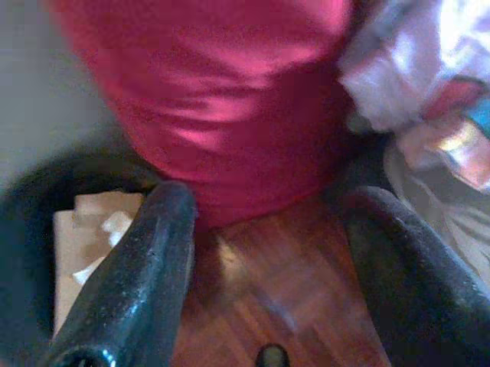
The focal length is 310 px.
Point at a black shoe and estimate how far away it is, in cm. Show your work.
Pixel: (272, 355)
Opposite edges: (258, 355), (287, 355)
Span in the image = 287 - 258 = 29 px
Physical span: about 5.9 cm
Distance = focal length * physical span / span in the image = 310 * 5.9 / 29 = 63.1 cm
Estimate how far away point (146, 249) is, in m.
0.065
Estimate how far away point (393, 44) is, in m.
0.323
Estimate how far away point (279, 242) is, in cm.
71.6
